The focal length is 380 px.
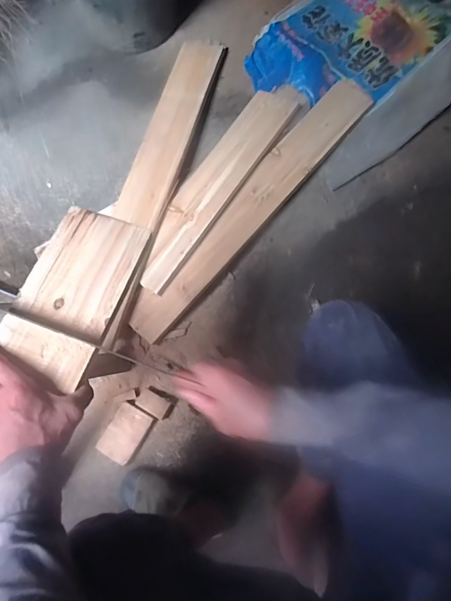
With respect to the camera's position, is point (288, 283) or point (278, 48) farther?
point (278, 48)

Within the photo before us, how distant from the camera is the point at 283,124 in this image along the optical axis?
3.380 feet

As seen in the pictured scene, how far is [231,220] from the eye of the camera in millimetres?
980

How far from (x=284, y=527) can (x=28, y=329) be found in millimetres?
574

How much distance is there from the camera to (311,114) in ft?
3.44

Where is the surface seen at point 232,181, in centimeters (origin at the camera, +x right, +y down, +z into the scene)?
(1.8, -30.9, 98.3)

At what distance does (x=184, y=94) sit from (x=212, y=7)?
382 millimetres

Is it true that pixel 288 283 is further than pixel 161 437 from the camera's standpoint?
Yes

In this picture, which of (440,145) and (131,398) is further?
(440,145)

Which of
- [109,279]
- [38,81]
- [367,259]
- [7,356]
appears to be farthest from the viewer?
[38,81]

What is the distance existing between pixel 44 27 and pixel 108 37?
0.795 ft

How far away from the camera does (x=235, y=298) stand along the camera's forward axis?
0.98 m

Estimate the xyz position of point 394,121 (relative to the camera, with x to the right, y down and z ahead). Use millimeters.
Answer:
(460, -486, 1031)

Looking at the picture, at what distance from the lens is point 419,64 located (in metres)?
1.05

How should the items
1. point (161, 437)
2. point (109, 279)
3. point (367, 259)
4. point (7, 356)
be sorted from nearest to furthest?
point (7, 356), point (109, 279), point (161, 437), point (367, 259)

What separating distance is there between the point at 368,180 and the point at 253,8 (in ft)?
2.26

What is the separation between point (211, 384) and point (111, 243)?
23.8 cm

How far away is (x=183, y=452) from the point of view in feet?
2.92

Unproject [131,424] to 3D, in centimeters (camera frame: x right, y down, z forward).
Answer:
(-21.8, 28.6, 87.6)

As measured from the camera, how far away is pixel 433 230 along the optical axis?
107.8 centimetres

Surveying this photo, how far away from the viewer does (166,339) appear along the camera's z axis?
95.0cm

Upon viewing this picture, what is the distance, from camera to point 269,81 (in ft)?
3.66

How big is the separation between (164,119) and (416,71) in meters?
0.70
